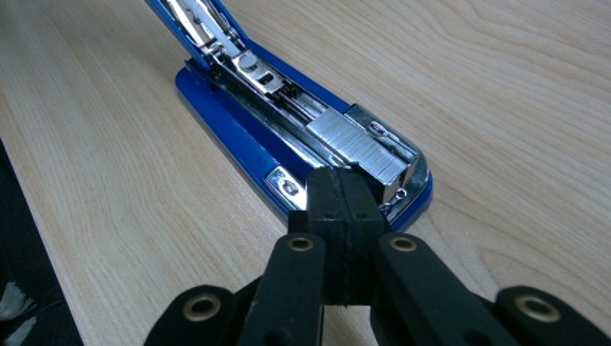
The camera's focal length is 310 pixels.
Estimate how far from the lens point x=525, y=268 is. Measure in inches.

Approx. 4.5 inches

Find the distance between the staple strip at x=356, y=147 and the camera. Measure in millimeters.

Approx. 94 millimeters

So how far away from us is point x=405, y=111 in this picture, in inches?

Approx. 6.0 inches

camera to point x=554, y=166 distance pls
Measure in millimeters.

Approx. 133 millimeters

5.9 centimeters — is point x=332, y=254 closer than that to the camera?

No

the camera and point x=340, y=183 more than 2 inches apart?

Yes

